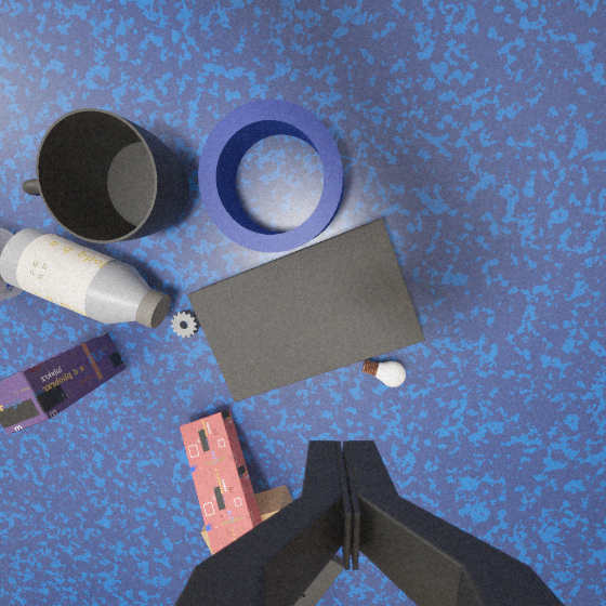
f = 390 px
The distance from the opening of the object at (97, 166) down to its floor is 6.7 cm.
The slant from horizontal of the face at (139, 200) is 0°.
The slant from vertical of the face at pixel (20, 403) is 90°.
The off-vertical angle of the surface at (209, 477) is 70°.
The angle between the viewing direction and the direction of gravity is 14°.
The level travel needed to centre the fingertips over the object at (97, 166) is 19.3 cm.
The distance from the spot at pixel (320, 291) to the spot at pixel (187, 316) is 12.0 cm.
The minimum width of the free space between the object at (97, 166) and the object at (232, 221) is 2.0 cm.
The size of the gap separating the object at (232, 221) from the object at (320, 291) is 0.3 cm.
